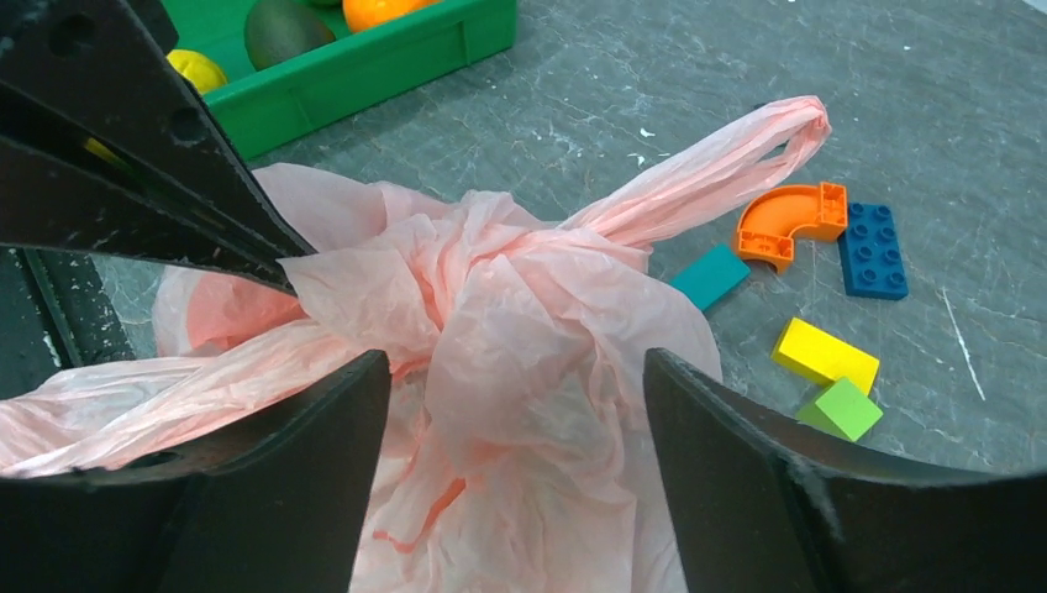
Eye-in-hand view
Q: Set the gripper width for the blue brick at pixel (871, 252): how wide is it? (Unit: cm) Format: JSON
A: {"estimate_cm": 3.3}
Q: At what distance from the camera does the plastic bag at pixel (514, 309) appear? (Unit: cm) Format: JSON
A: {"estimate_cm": 14.6}
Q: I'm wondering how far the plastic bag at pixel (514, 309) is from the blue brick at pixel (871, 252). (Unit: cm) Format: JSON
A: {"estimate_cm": 27.5}
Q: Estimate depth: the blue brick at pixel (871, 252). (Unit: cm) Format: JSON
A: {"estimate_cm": 31.8}
